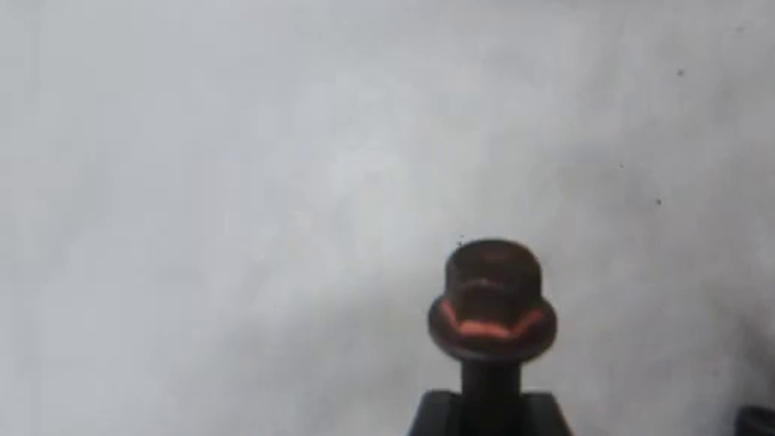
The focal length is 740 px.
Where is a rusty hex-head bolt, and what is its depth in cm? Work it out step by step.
Location: (490, 315)
Edge pixels: (492, 240), (492, 361)
Apparent size = 361 - 240 = 121 px
Real size ≈ 1.7 cm
Distance from the camera = focal length × real size / apparent size = 740 × 1.7 / 121 = 10.4 cm
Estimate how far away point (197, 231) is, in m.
0.200
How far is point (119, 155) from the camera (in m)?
0.199
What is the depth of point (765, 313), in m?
0.199
